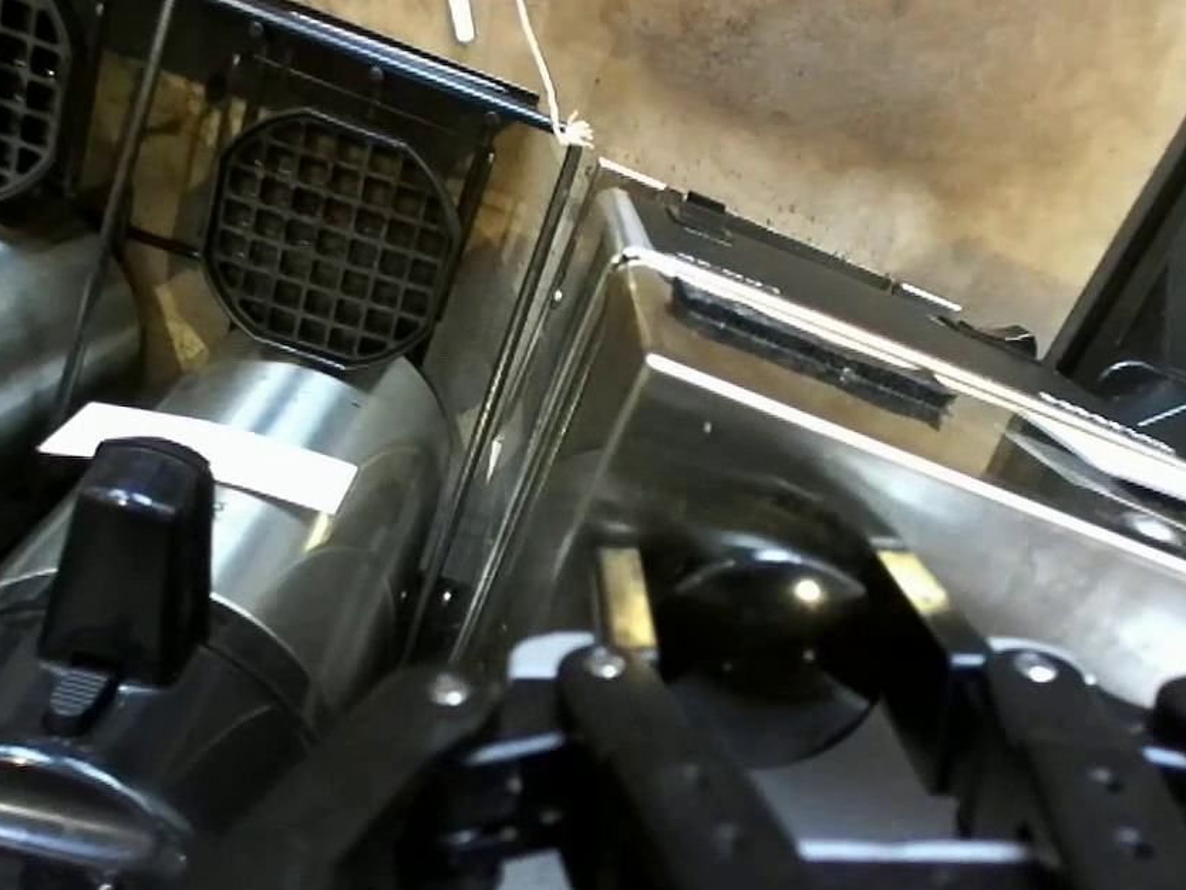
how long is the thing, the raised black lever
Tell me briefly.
6.7 centimetres.
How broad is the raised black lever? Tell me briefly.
Probably around 3.8 centimetres.
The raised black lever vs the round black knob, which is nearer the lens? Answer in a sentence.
The round black knob is nearer.
